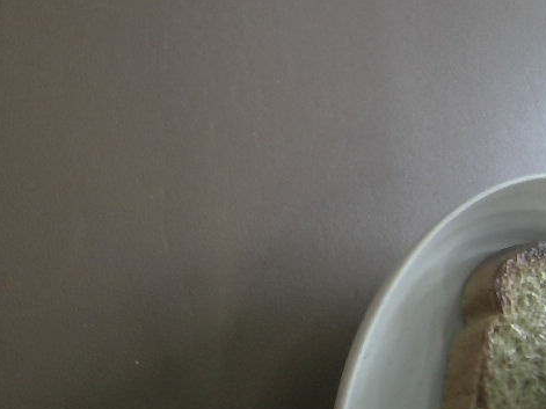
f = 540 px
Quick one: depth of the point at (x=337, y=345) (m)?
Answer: Somewhere near 0.196m.
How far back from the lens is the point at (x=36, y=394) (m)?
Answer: The depth is 0.158m.
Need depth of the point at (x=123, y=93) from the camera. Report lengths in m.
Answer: It's 0.194m away.
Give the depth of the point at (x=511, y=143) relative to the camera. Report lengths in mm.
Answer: That's 262mm.
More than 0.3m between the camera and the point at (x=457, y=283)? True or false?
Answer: False.
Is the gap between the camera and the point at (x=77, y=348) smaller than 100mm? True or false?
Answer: False.
